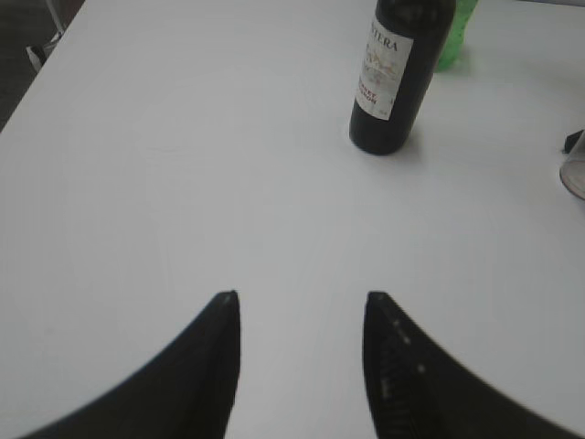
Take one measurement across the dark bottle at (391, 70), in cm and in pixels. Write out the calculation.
Physical size: about 5.7 cm
Edges: (363, 63), (429, 81)
Apparent size = sqrt((429 - 363)^2 + (81 - 63)^2) = 68 px
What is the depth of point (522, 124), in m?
0.474
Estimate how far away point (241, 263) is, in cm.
36.1
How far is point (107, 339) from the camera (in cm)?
32.1
